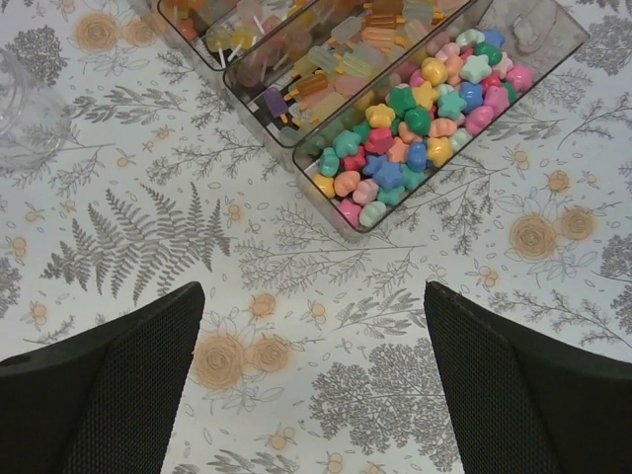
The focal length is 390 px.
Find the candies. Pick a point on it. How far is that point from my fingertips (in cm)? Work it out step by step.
Where the fingertips would meet: at (312, 291), depth ≈ 14.9 cm
Candies: at (415, 127), depth ≈ 30.4 cm
Forward = object depth - fingertip depth = 30.4 - 14.9 = 15.5 cm
Right of the fingertips ≈ 7.9 cm
Down from the fingertips ≈ -10.8 cm
Total distance = sqrt(forward^2 + right^2 + down^2) = sqrt(15.5^2 + 7.9^2 + (-10.8)^2) = 20.5 cm
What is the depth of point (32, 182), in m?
0.328
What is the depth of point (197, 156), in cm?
33.4
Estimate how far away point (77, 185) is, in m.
0.328
